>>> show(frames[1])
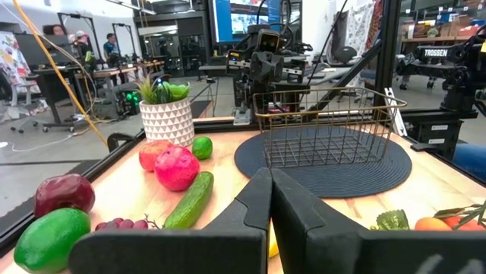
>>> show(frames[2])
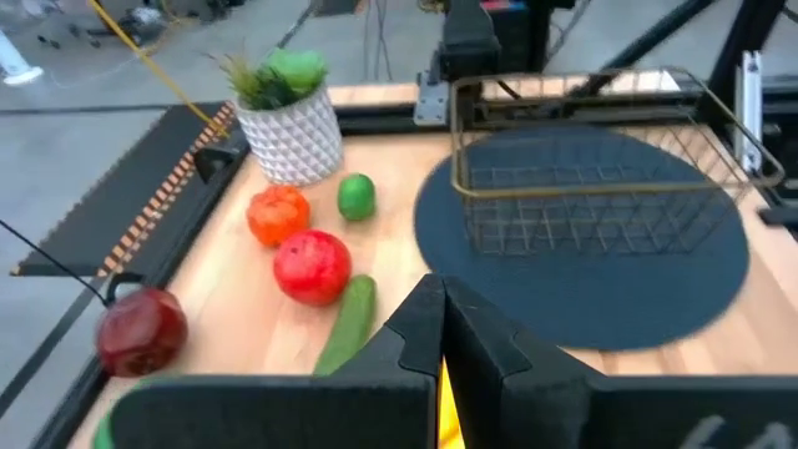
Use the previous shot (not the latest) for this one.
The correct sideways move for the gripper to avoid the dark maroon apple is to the right.
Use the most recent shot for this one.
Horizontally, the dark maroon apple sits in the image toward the left.
